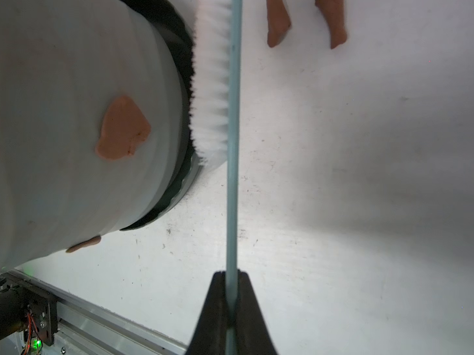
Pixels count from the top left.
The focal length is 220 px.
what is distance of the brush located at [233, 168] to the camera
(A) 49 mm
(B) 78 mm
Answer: B
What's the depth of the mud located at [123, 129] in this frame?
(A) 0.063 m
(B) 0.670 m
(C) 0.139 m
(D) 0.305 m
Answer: C
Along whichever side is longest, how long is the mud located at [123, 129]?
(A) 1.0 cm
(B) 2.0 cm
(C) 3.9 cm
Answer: C
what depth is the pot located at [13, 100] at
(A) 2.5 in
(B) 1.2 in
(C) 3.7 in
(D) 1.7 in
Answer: C
